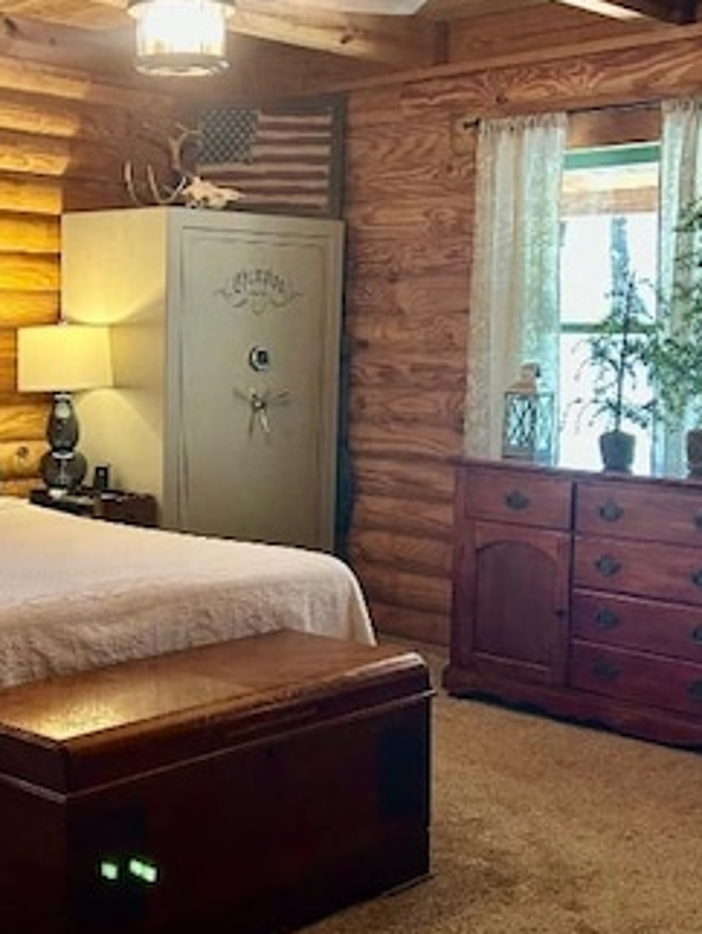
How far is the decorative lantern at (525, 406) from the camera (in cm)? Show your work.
Edges: (532, 361), (528, 462)
Physical span ≈ 34.5 cm
Apparent span = √((532 − 528)² + (462 − 361)²) = 101 px
Focal length ≈ 1380 px
Distance = focal length × physical span / apparent span = 1380 × 34.5 / 101 = 471.4 cm
